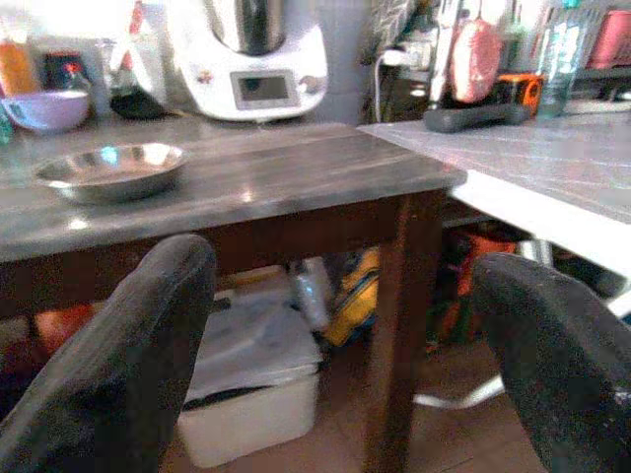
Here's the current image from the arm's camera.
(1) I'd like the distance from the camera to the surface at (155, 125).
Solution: 78.7 centimeters
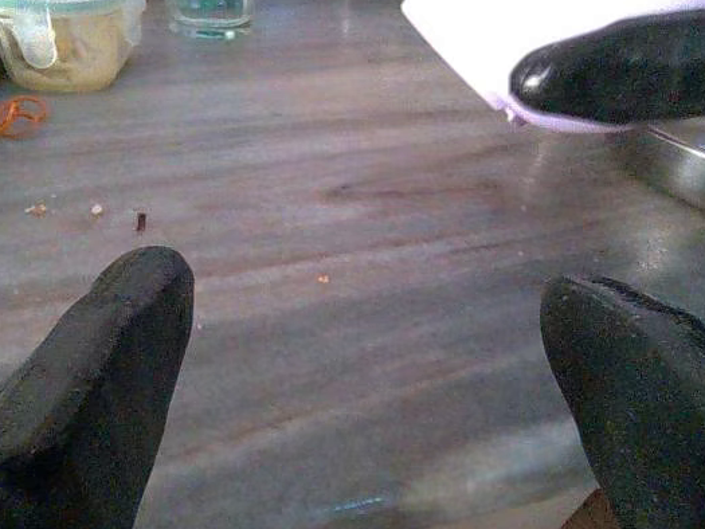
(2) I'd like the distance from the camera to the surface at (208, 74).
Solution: 29.8 centimeters
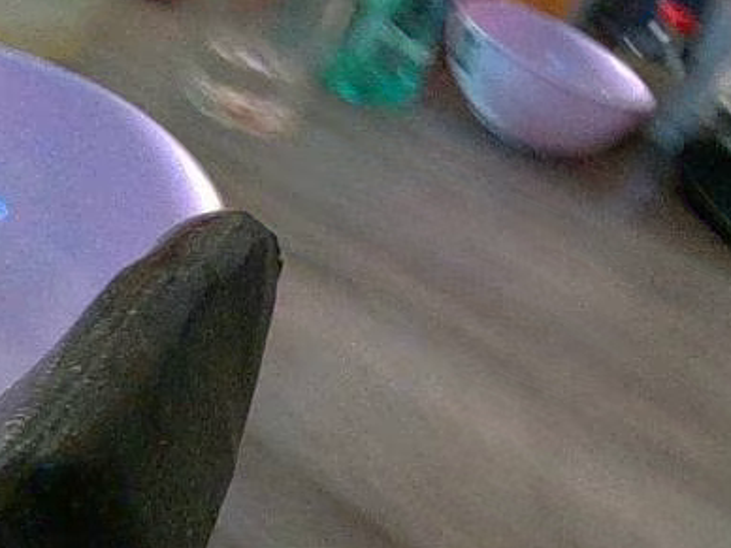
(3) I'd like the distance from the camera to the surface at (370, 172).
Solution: 38.2 centimeters
